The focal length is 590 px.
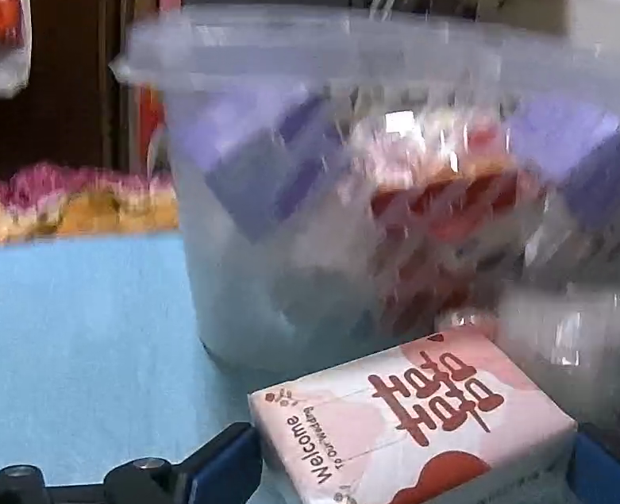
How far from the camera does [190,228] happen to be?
21.1cm

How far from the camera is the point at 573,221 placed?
0.740ft

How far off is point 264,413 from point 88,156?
2.34 meters

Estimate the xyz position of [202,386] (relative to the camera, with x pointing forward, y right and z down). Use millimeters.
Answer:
(227, -43, 52)

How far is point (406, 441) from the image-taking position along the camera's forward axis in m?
0.12

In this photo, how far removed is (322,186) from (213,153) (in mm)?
38

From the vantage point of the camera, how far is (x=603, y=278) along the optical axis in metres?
0.25

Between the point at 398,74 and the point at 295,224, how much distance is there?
62 millimetres

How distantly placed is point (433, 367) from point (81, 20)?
2.31 m

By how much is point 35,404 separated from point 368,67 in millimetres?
172

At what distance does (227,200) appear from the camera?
0.20 metres

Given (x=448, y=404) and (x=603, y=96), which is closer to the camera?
(x=448, y=404)

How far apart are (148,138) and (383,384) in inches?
97.58

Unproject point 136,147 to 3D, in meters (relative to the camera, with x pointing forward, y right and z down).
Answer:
(2.443, -0.754, -0.451)

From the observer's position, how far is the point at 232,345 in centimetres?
23.3

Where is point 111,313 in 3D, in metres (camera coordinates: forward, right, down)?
(0.271, -0.096, 0.027)

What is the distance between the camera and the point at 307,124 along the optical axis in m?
0.18

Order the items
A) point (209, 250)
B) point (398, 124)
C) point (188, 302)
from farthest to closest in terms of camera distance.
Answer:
point (188, 302), point (209, 250), point (398, 124)

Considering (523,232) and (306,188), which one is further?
(523,232)

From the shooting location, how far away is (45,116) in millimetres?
2146

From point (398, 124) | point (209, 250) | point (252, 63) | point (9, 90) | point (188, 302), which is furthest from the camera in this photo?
point (9, 90)

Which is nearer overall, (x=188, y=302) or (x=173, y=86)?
(x=173, y=86)

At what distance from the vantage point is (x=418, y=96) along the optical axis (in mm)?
178
